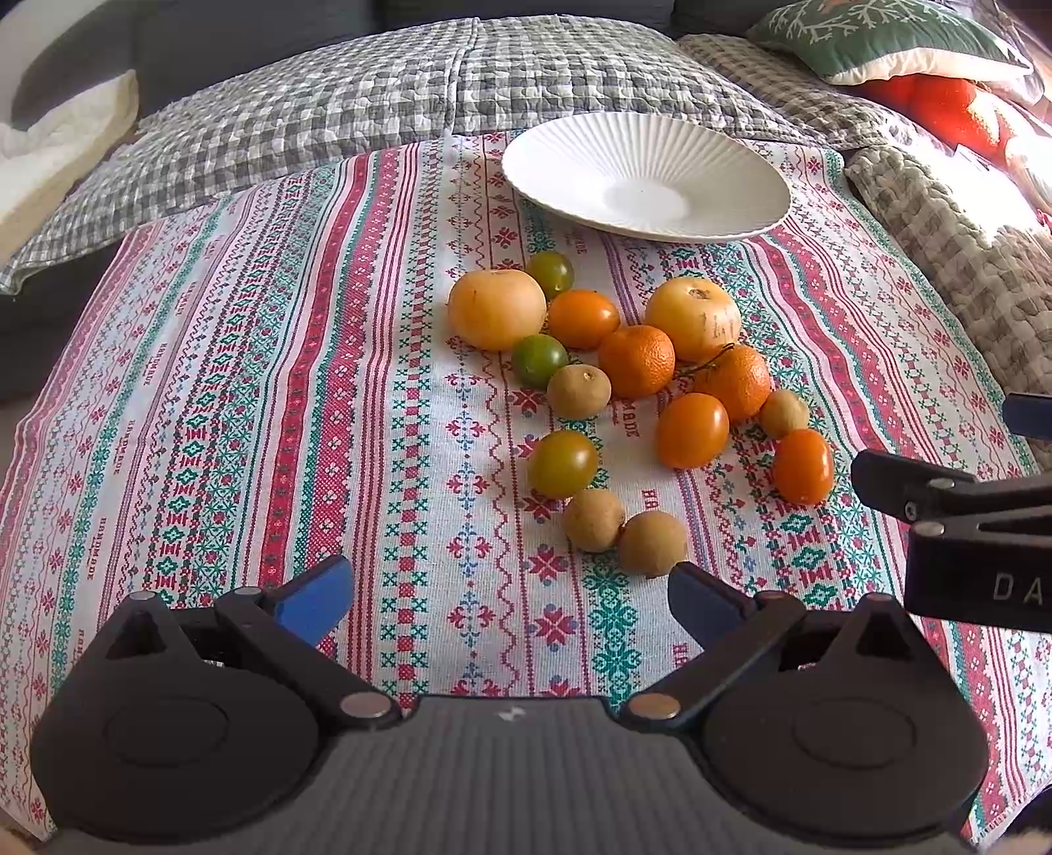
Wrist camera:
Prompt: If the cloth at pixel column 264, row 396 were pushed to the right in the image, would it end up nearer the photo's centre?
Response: yes

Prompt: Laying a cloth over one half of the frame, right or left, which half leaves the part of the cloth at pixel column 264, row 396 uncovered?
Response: right

